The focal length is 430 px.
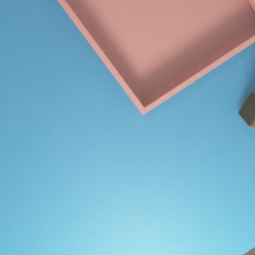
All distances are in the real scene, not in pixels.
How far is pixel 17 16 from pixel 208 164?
255 mm

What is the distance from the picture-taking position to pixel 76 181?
1.564 ft

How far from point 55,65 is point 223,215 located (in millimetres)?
263

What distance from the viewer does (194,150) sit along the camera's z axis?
0.472 metres

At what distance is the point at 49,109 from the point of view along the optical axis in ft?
1.431

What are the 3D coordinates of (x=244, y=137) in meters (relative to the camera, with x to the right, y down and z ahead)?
(0.125, 0.011, 0.471)

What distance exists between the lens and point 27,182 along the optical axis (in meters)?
0.472

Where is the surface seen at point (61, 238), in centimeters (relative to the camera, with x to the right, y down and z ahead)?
(-7.9, 13.4, 50.9)

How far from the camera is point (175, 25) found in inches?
16.11

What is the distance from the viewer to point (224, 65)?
17.08 inches

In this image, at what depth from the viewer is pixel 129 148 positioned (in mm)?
465

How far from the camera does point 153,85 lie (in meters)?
0.433

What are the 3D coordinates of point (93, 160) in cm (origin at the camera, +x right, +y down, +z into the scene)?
(-3.7, 3.6, 46.7)

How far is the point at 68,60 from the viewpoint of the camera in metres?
0.417
